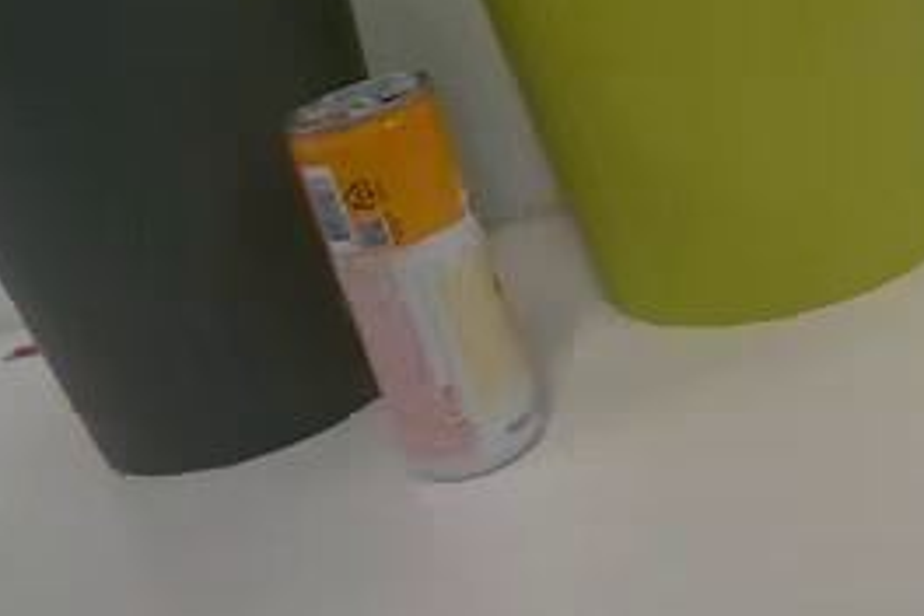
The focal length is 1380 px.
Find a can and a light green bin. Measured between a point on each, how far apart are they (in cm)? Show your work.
Can: pixel (421, 278), depth ~ 44.7 cm
Light green bin: pixel (719, 5), depth ~ 46.5 cm
Gap across the image ~ 13.6 cm
Depth gap = 46.5 - 44.7 = 1.8 cm
Straight-line distance = sqrt(gap across the image**2 + depth gap**2) = sqrt(13.6**2 + 1.8**2) = 13.7 cm
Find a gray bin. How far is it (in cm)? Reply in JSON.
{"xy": [138, 148], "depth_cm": 48.9}
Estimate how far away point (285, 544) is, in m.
0.473
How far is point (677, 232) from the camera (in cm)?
51.4
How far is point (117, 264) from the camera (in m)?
0.508
